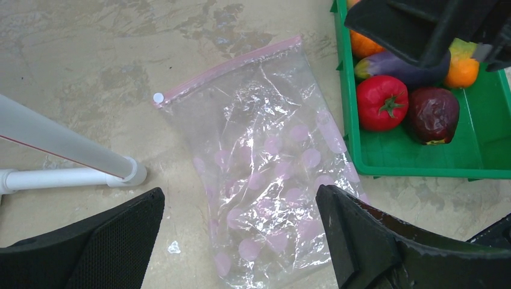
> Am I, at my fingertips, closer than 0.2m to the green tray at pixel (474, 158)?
No
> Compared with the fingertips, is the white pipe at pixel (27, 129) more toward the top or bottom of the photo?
The white pipe at pixel (27, 129) is closer to the top edge than the fingertips.
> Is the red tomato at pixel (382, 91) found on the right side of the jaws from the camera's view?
Yes
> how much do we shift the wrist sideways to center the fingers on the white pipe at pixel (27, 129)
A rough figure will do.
Roughly 0.15m to the left for the white pipe at pixel (27, 129).
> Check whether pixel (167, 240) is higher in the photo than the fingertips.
No.
